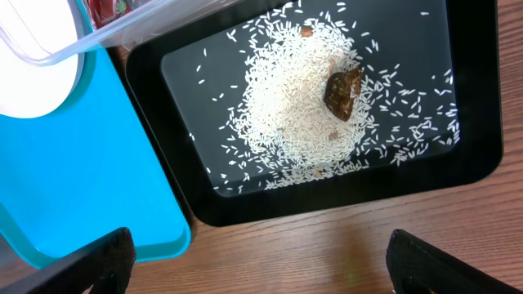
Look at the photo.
1. Robot hand: nearer to the brown scrap at (344, 82) or to the black tray at (458, 167)?
The brown scrap
